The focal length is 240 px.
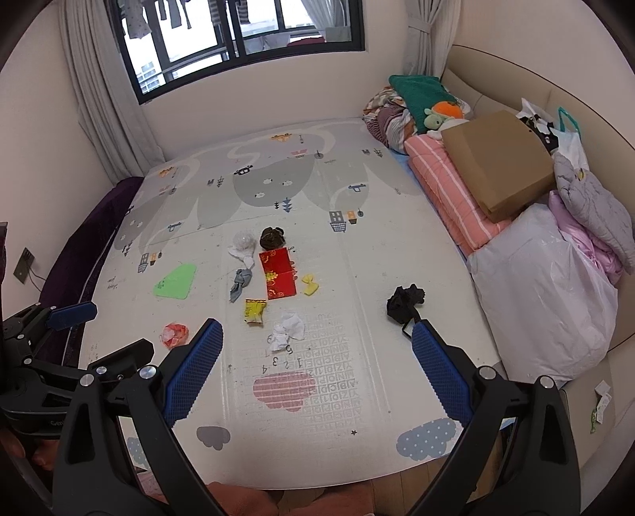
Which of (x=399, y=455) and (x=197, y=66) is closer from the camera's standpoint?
(x=399, y=455)

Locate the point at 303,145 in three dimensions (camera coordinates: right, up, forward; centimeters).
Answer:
(-7.2, 59.6, 124.0)

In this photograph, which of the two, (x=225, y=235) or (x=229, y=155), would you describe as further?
(x=229, y=155)

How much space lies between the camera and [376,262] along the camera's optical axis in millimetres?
754

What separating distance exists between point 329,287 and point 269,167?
731mm

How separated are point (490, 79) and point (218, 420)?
180.5 centimetres

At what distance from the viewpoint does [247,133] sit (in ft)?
4.750

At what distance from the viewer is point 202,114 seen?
50.60 inches

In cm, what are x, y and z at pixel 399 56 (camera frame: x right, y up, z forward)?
(51.9, 124.6, 108.5)

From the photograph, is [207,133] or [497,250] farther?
[207,133]

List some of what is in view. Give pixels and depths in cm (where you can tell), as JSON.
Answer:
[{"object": "white plastic sack", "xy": [544, 286]}, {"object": "brown cardboard box", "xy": [500, 163], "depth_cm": 54.3}]

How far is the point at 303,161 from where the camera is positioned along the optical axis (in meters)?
1.139

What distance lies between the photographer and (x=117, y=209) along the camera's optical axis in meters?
1.077

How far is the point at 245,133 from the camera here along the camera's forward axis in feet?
4.771

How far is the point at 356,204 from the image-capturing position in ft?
2.988

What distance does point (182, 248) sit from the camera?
86.6cm

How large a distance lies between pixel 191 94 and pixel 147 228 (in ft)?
3.007

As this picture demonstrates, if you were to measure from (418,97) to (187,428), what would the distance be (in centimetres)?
162.8
